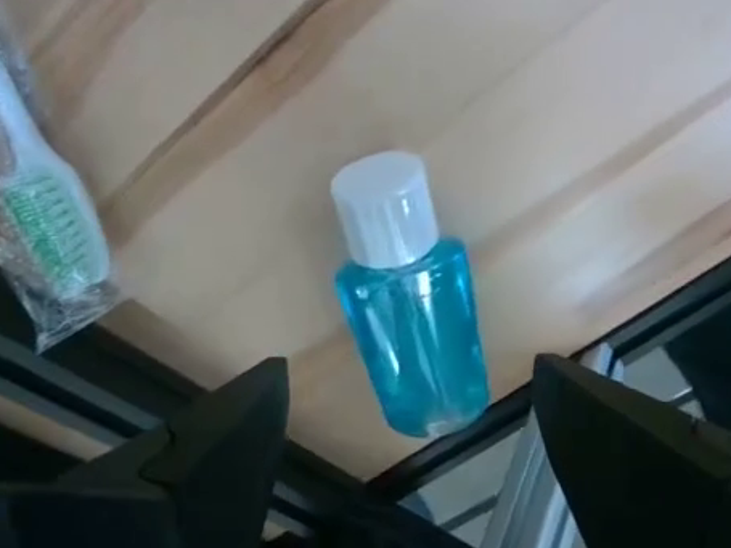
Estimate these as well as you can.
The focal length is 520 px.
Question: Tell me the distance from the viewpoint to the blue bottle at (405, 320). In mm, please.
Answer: Roughly 135 mm from the viewpoint.

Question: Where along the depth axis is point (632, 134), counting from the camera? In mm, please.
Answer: I'd say 135 mm.

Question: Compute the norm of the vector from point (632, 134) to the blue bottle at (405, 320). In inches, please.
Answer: roughly 3.0 in

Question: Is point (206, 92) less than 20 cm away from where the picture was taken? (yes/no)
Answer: yes

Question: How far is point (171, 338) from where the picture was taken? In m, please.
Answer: Roughly 0.154 m from the viewpoint.

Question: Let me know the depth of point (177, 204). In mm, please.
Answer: 130 mm from the camera.

